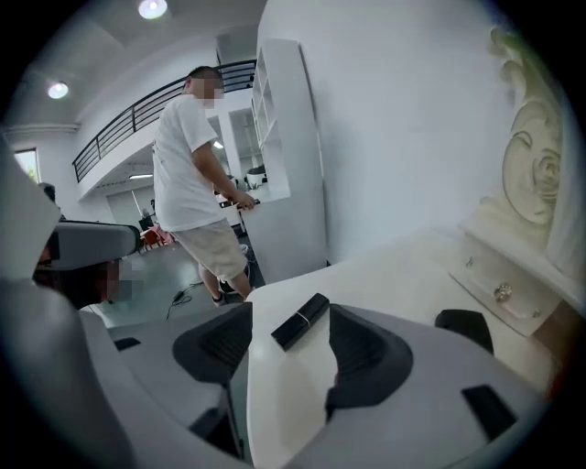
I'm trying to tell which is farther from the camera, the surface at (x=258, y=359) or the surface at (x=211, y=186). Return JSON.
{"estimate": "surface at (x=211, y=186)"}

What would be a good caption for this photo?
A gripper reaches toward a small black tube on a white tabletop while a man stands nearby.

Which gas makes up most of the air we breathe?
Nitrogen

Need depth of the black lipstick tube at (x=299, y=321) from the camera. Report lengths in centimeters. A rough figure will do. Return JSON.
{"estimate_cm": 13}

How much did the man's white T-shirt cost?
Can't tell from the photo.

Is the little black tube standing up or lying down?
It is lying on its side.

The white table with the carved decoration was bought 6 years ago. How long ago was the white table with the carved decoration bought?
6 years ago

